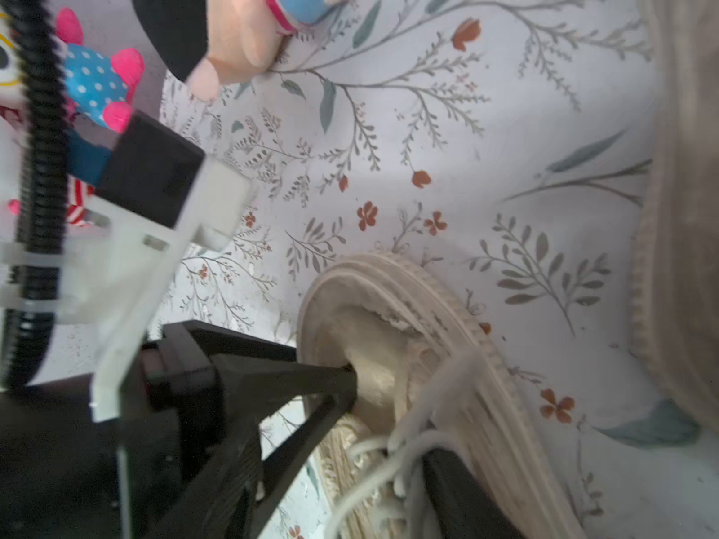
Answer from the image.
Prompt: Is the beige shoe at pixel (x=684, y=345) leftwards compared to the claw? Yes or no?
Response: No.

